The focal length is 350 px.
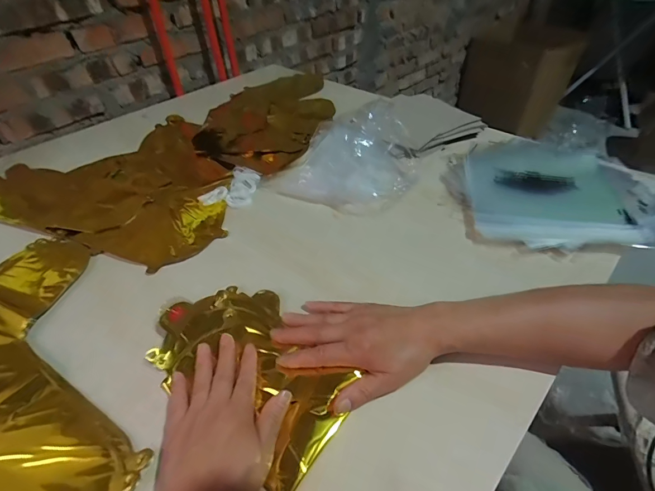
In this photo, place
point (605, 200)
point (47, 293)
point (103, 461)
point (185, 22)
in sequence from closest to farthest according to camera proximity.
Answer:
point (103, 461)
point (47, 293)
point (605, 200)
point (185, 22)

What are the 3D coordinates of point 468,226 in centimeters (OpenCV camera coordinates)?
(20.2, -2.7, 50.3)

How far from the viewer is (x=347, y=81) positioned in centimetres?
144.5

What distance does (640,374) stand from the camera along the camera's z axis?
0.312 meters

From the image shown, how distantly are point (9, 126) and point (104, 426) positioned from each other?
809 millimetres

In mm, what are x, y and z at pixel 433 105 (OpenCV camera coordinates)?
(209, -278, 697)

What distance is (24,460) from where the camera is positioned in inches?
12.09

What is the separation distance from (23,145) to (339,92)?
2.526ft

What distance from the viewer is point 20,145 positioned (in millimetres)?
814

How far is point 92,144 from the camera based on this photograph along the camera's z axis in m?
0.806

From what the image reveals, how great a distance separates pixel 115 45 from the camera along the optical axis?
857mm

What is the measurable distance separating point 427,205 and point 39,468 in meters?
0.536

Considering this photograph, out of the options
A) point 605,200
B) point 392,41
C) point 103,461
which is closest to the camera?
point 103,461

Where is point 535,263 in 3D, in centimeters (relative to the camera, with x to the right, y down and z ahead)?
(27.0, 2.4, 45.7)

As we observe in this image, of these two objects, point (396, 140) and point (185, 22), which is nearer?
point (396, 140)

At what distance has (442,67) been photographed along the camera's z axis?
1.933 m

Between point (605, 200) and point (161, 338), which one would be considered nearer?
point (161, 338)

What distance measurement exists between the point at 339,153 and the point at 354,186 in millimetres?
73

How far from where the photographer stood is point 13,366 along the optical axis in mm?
376

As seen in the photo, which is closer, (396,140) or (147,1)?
(396,140)

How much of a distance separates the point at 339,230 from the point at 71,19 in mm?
801

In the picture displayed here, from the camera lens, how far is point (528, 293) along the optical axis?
0.364 meters

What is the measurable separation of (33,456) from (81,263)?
0.255m
